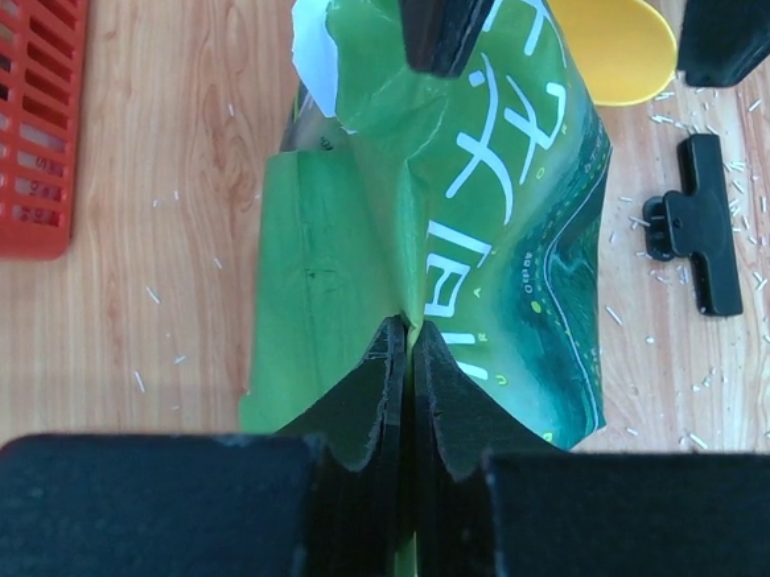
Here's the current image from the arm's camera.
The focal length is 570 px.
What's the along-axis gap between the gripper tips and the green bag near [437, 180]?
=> Approximately 2.2 centimeters.
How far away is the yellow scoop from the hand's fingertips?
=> Around 21.6 centimeters, I'd say.
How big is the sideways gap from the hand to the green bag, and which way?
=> Maybe 0.7 centimeters right.
